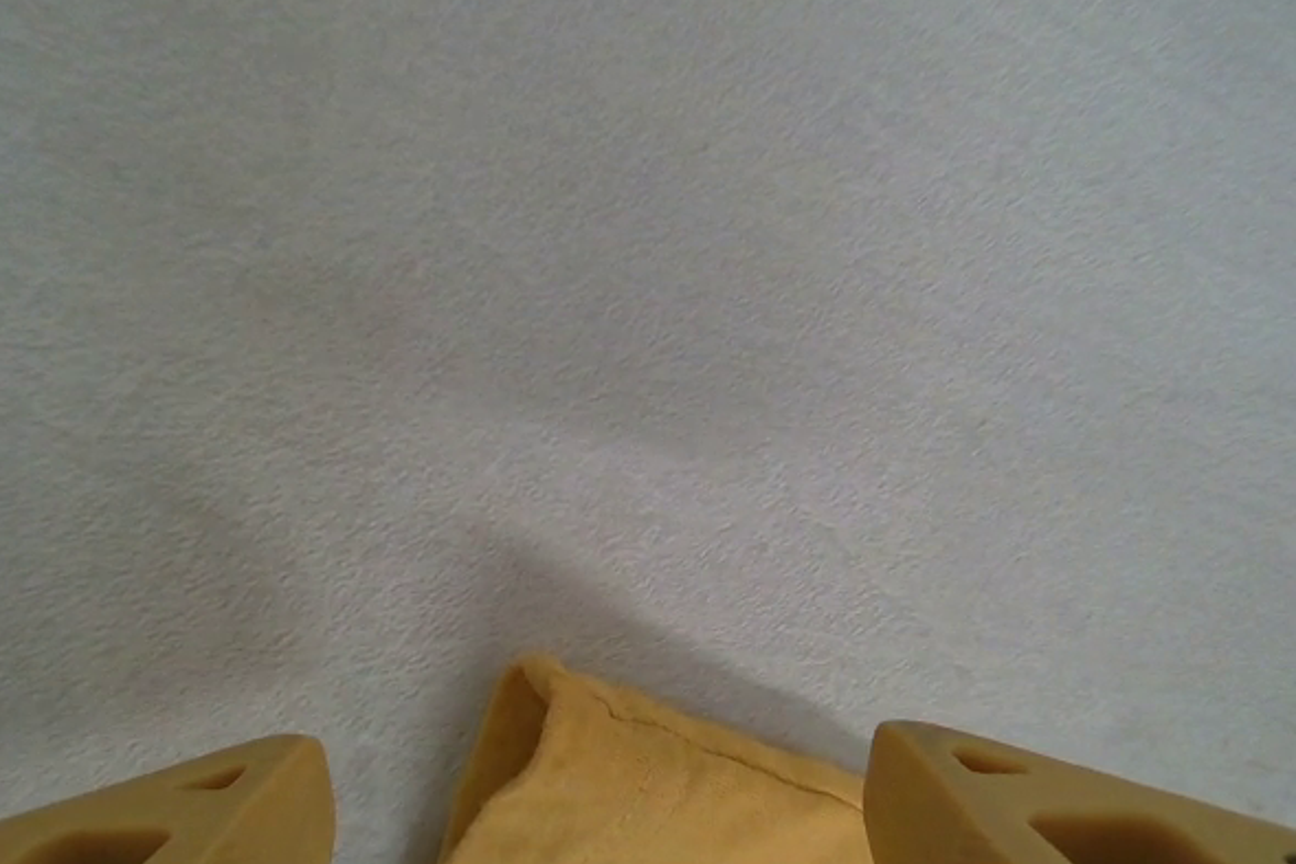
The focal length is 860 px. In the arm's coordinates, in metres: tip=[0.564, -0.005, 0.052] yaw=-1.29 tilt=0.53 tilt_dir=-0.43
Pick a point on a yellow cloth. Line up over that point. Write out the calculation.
Yellow cloth: at (633, 843)
Spot straight below the gripper: (539, 706)
Gap right in the picture ≈ 0.015 m
Gap up in the picture ≈ -0.023 m
Picture right, in the arm's axes = (cos(yaw), sin(yaw)) = (cos(-1.29), sin(-1.29)) = (0.277, -0.961)
Picture up, in the arm's axes = (-sin(yaw), cos(yaw)) = (0.961, 0.277)
Move = gap right * picture right + gap up * picture up = 0.015 * (0.277, -0.961) + (-0.023) * (0.961, 0.277) = (-0.018, -0.021) m
Target = tip + move = (0.564, -0.005) + (-0.018, -0.021) = (0.546, -0.026) m
Distance to move = sqrt((-0.018)^2 + (-0.021)^2) = 0.028 m
Lined up before the move (within 0.02 m)? 0.028 >= 0.02, so no
